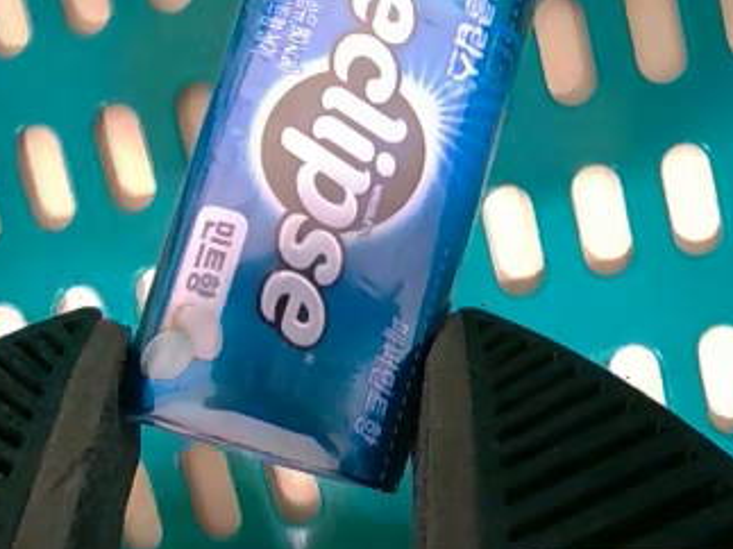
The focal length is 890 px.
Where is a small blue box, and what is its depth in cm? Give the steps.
Position in the image: (343, 155)
Opposite edges: (199, 141), (471, 223)
Size in pixels = √((471 - 199)² + (223 - 141)²) = 284 px
Physical size ≈ 3.8 cm
Depth = focal length × physical size / size in pixels = 890 × 3.8 / 284 = 11.9 cm
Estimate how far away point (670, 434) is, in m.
0.095
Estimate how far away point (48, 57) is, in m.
0.187
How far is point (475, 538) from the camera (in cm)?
8.1
